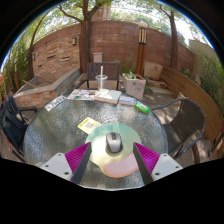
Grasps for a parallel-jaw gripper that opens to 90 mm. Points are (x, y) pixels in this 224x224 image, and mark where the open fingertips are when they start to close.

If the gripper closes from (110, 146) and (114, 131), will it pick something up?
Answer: No

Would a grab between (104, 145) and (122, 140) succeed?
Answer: Yes

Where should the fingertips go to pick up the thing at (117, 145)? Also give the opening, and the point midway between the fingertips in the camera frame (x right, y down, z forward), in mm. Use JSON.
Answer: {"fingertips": [[104, 146], [123, 140]], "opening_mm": 80, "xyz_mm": [8, 122, 321]}

